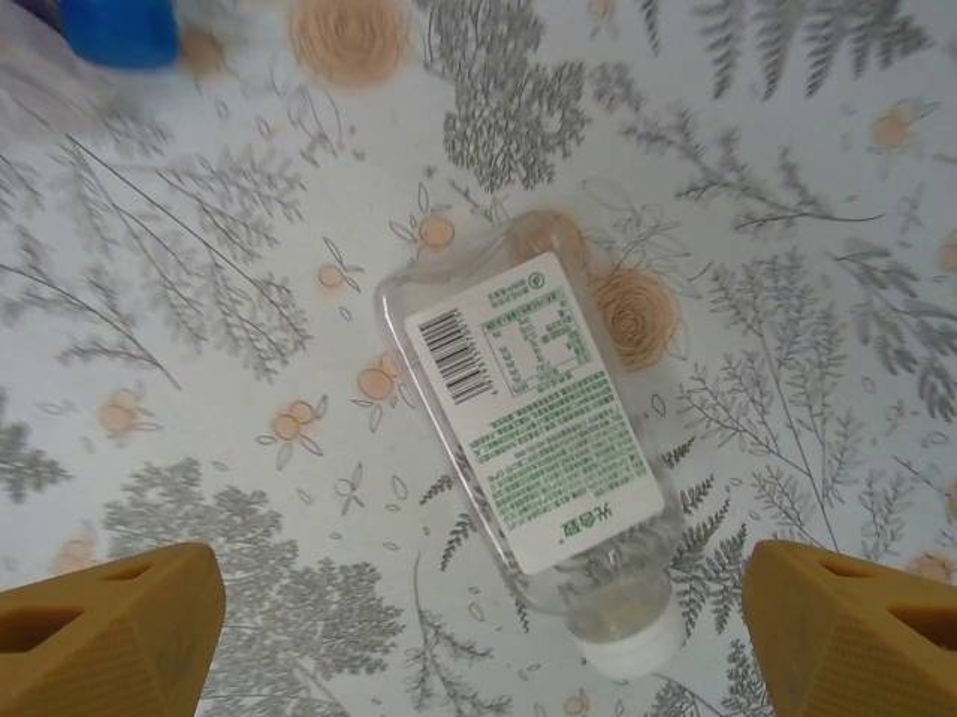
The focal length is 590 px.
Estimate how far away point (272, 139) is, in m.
0.21
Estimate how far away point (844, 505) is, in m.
0.24
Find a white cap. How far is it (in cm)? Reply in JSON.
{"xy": [630, 657], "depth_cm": 19.5}
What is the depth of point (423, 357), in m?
0.18
